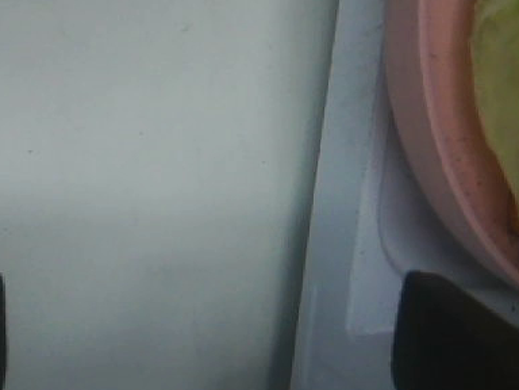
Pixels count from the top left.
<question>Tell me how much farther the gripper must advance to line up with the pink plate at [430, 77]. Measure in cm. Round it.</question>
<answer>10 centimeters</answer>
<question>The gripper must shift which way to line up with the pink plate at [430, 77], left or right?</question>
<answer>right</answer>
